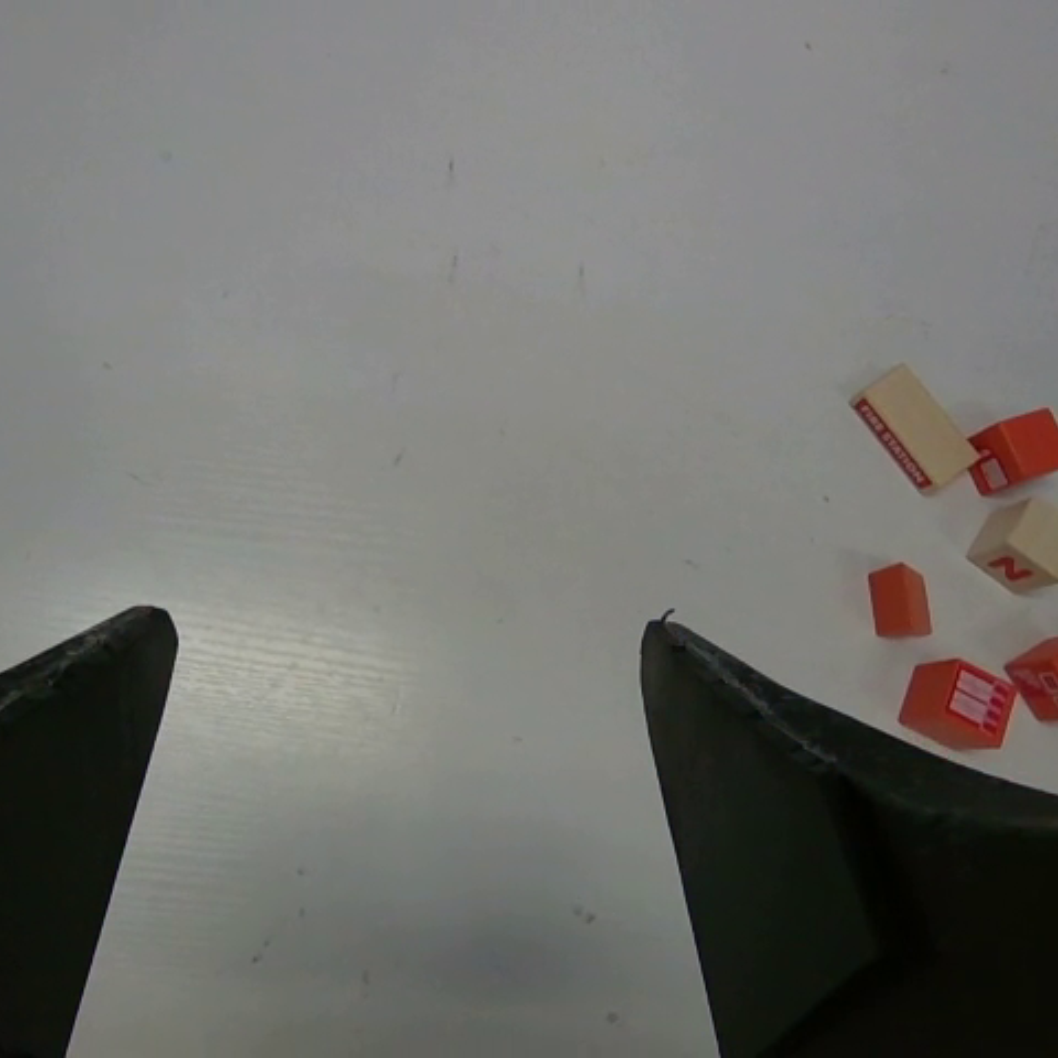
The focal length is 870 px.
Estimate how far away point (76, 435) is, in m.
0.385
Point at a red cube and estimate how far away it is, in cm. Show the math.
Location: (1026, 446)
Edge pixels: (1005, 420), (1028, 479)
Size in the image = sqrt((1028 - 1005)^2 + (479 - 420)^2) = 63 px
Physical size: about 3.0 cm
Distance from the camera = focal length * physical size / size in the image = 870 * 3.0 / 63 = 41.4 cm
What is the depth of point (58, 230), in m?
0.410
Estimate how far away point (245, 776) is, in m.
0.355
